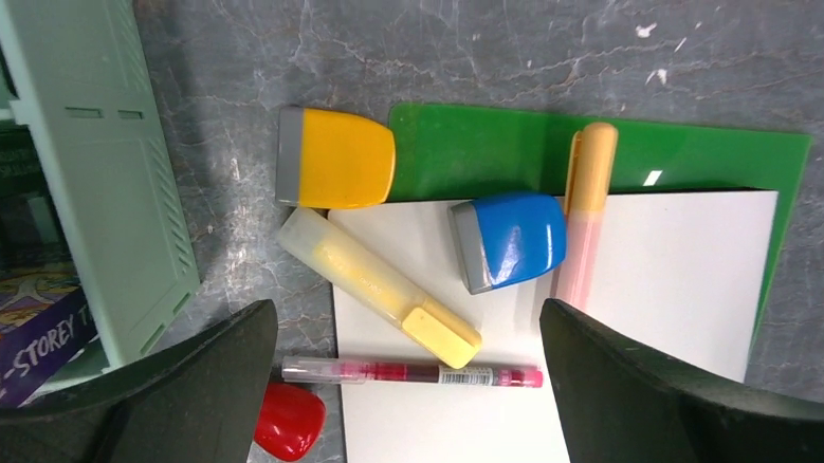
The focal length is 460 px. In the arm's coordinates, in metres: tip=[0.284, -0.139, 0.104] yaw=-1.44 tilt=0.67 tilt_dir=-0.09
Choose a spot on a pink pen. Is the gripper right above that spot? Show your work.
Pink pen: pixel (592, 152)
Where the gripper would land: (381, 256)
Gap right in the picture ≈ 0.097 m
Gap up in the picture ≈ 0.050 m
Picture right, in the arm's axes = (cos(yaw), sin(yaw)) = (cos(-1.44), sin(-1.44)) = (0.130, -0.991)
Picture up, in the arm's axes = (-sin(yaw), cos(yaw)) = (0.991, 0.130)
Move = gap right × picture right + gap up × picture up = 0.097 × (0.130, -0.991) + 0.050 × (0.991, 0.130) = (0.062, -0.090) m
Target = tip + move = (0.284, -0.139) + (0.062, -0.090) = (0.346, -0.229) m
Distance to move = √(0.062² + (-0.090)²) = 0.109 m
Lined up (within 0.02 m)? 0.109 ≥ 0.02, so no
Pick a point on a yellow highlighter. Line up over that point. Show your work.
Yellow highlighter: pixel (312, 238)
Where the gripper would land: (381, 256)
Gap right in the picture ≈ -0.032 m
Gap up in the picture ≈ 0.011 m
Picture right, in the arm's axes = (cos(yaw), sin(yaw)) = (cos(-1.44), sin(-1.44)) = (0.130, -0.991)
Picture up, in the arm's axes = (-sin(yaw), cos(yaw)) = (0.991, 0.130)
Move = gap right × picture right + gap up × picture up = -0.032 × (0.130, -0.991) + 0.011 × (0.991, 0.130) = (0.007, 0.033) m
Target = tip + move = (0.284, -0.139) + (0.007, 0.033) = (0.291, -0.106) m
Distance to move = √(0.007² + 0.033²) = 0.034 m
Lined up before moving (within 0.02 m)? 0.034 ≥ 0.02, so no
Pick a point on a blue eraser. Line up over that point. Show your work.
Blue eraser: pixel (508, 227)
Where the gripper would land: (381, 256)
Gap right in the picture ≈ 0.058 m
Gap up in the picture ≈ 0.016 m
Picture right, in the arm's axes = (cos(yaw), sin(yaw)) = (cos(-1.44), sin(-1.44)) = (0.130, -0.991)
Picture up, in the arm's axes = (-sin(yaw), cos(yaw)) = (0.991, 0.130)
Move = gap right × picture right + gap up × picture up = 0.058 × (0.130, -0.991) + 0.016 × (0.991, 0.130) = (0.023, -0.055) m
Target = tip + move = (0.284, -0.139) + (0.023, -0.055) = (0.307, -0.194) m
Distance to move = √(0.023² + (-0.055)²) = 0.060 m
Lined up before moving (within 0.02 m)? 0.060 ≥ 0.02, so no
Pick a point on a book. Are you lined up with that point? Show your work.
Book: pixel (25, 319)
Where the gripper would land: (381, 256)
Gap right in the picture ≈ -0.111 m
Gap up in the picture ≈ 0.005 m (measured in the arm's xy plane; from this camera angle, the point appears below the landing spot)
Picture right, in the arm's axes = (cos(yaw), sin(yaw)) = (cos(-1.44), sin(-1.44)) = (0.130, -0.991)
Picture up, in the arm's axes = (-sin(yaw), cos(yaw)) = (0.991, 0.130)
Move = gap right × picture right + gap up × picture up = -0.111 × (0.130, -0.991) + 0.005 × (0.991, 0.130) = (-0.009, 0.111) m
Target = tip + move = (0.284, -0.139) + (-0.009, 0.111) = (0.275, -0.028) m
Distance to move = √((-0.009)² + 0.111²) = 0.111 m
Lined up (within 0.02 m)? 0.111 ≥ 0.02, so no
